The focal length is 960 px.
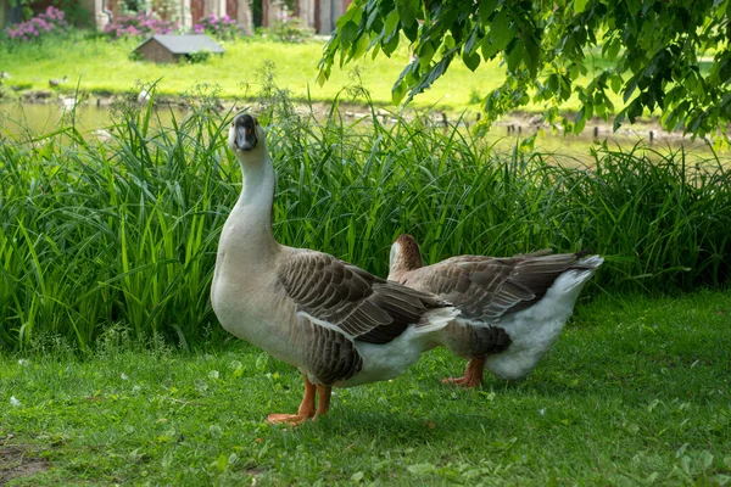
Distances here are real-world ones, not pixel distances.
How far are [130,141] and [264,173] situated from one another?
3.12m

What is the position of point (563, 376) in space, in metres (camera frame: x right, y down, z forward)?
(1.22, 0.82, 5.90)

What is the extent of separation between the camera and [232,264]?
180 inches

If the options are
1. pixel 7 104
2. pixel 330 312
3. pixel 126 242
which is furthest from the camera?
pixel 7 104

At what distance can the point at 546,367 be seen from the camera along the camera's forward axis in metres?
6.13

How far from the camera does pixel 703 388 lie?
5516 millimetres

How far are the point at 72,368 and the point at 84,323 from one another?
67cm

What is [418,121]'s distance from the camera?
29.1ft

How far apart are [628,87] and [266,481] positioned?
180 inches

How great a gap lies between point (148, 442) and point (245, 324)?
75 centimetres

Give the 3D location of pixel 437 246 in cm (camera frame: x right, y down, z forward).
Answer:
(57, 2, 756)

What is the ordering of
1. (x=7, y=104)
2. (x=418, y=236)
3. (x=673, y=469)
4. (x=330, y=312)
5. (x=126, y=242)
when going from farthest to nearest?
(x=7, y=104) > (x=418, y=236) > (x=126, y=242) > (x=330, y=312) > (x=673, y=469)

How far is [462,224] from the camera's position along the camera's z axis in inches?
297

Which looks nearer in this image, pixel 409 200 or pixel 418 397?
pixel 418 397

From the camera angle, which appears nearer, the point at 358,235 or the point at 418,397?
the point at 418,397

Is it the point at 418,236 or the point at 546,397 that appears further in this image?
the point at 418,236

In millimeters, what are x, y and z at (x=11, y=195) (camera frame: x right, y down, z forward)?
(-2631, -358, 7113)

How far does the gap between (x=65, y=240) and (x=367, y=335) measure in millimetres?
3097

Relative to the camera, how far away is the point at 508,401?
5.27 m

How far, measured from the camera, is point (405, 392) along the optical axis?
5.50 metres

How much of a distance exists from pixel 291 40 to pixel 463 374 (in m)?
33.5

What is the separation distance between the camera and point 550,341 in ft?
18.2

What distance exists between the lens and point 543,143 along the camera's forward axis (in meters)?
18.8
